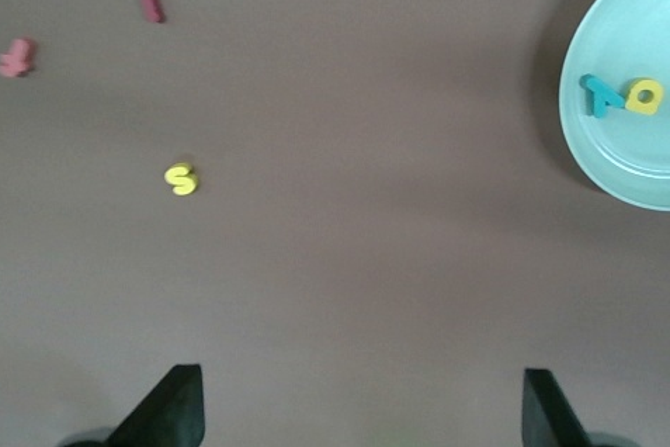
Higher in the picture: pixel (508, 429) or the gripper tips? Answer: The gripper tips
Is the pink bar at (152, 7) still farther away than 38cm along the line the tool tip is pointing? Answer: No
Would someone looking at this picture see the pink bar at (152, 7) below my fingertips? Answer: No
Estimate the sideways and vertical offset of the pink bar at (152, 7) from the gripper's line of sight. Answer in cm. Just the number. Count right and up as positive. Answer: [-16.2, 15.5]
